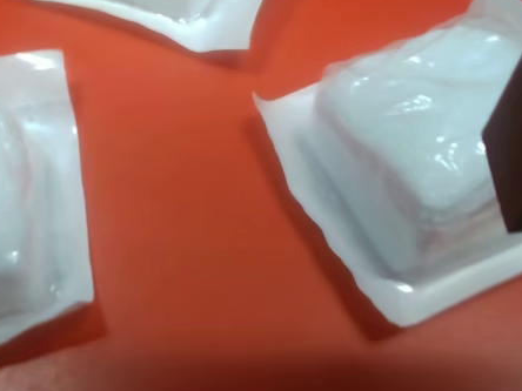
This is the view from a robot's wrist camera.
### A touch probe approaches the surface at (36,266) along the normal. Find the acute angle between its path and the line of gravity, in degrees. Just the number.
72

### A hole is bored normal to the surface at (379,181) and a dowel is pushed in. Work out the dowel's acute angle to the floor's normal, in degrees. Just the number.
74

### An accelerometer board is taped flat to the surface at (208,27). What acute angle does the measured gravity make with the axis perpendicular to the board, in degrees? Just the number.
10

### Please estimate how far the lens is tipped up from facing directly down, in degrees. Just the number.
34

